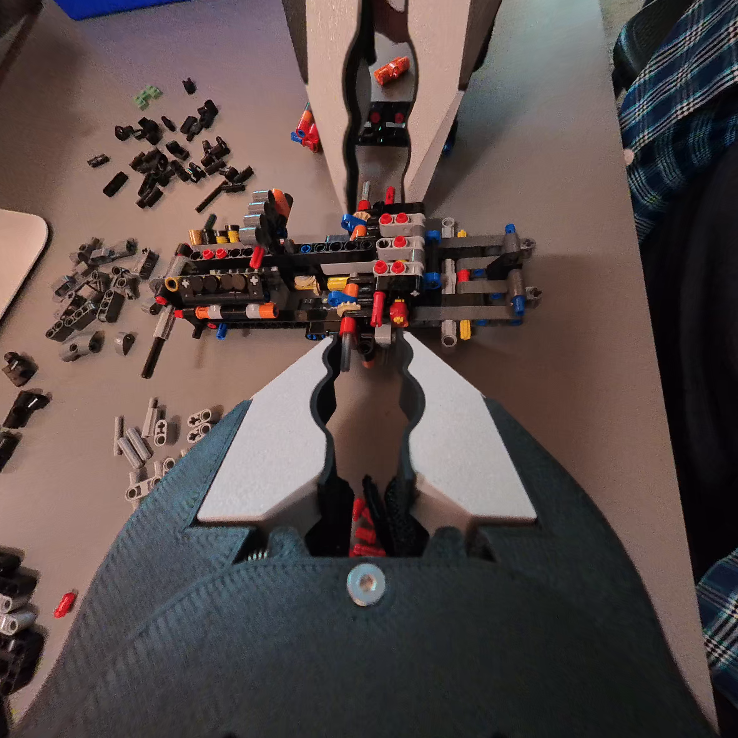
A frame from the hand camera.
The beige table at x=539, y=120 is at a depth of 0.202 meters.
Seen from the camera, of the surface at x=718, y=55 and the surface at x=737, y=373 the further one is the surface at x=718, y=55.
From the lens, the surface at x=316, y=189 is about 0.220 meters away.
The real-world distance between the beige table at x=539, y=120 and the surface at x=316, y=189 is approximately 0.153 meters.
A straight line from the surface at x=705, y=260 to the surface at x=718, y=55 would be 0.102 meters long.
